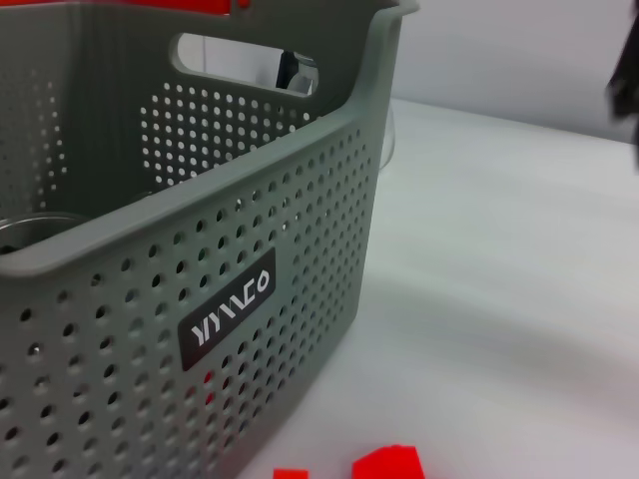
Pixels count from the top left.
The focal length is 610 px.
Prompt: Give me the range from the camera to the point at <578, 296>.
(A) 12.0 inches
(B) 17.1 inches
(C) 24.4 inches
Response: B

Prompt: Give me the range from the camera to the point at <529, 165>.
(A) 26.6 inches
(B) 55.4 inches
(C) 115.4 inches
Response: A

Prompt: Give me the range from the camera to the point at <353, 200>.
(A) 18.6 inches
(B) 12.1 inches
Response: B

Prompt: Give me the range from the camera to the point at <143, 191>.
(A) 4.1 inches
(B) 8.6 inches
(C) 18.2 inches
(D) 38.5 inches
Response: C

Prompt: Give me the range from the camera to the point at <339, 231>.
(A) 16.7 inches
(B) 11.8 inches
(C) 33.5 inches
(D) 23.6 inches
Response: B

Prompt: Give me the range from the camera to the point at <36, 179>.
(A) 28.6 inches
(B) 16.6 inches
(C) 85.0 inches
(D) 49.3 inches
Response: B

